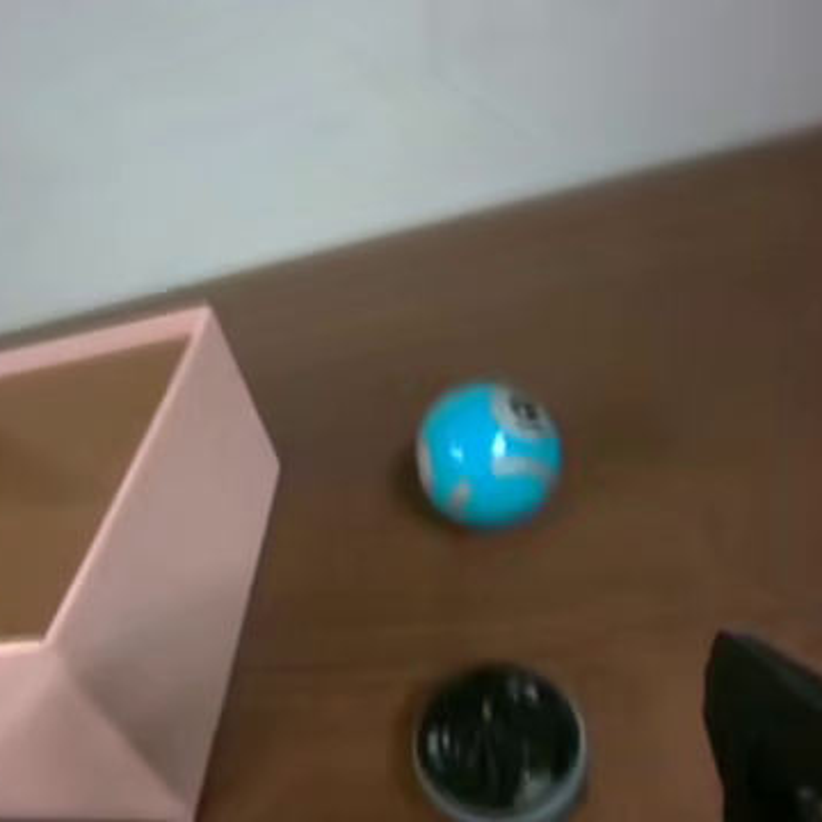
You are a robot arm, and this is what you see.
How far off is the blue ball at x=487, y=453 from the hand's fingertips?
Distance from the fingertips to the blue ball at x=487, y=453: 20.9 cm.

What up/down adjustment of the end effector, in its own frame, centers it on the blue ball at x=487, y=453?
It's 6.5 cm down.

